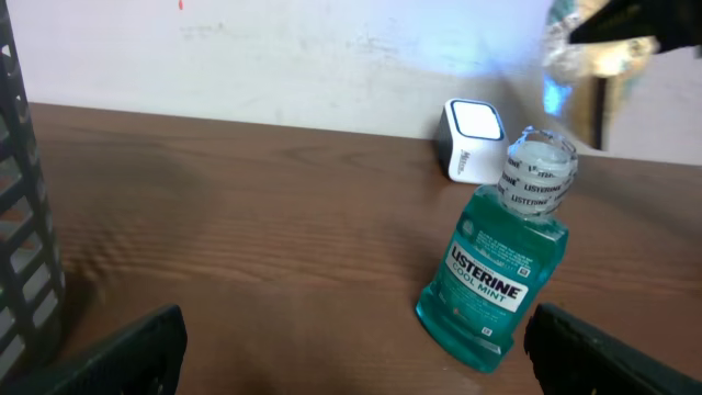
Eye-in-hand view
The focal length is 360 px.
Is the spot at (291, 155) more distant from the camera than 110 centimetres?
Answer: No.
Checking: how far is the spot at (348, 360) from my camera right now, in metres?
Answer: 0.268 metres.
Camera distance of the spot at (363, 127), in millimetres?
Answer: 612 millimetres.
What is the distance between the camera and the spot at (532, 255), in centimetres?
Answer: 21.2 centimetres.
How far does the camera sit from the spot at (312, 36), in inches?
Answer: 20.9 inches.
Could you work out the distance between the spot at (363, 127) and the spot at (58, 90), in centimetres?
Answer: 48.1 centimetres.
